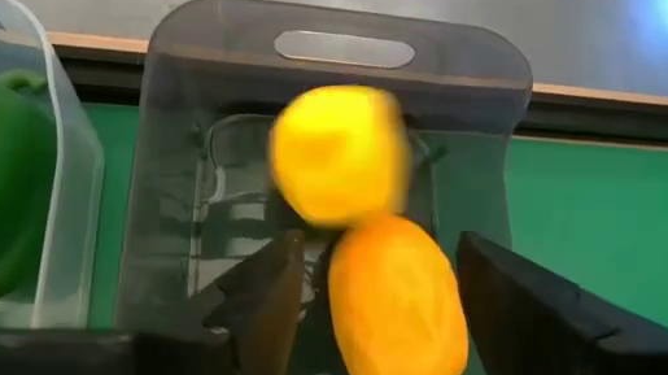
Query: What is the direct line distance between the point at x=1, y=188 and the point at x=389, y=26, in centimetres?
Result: 14.7
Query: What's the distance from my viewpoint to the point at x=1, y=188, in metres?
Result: 0.139
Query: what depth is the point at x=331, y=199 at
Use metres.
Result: 0.159
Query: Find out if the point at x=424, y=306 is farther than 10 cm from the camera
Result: yes
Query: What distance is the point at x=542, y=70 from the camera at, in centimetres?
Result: 126.5
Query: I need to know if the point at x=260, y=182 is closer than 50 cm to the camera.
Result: yes
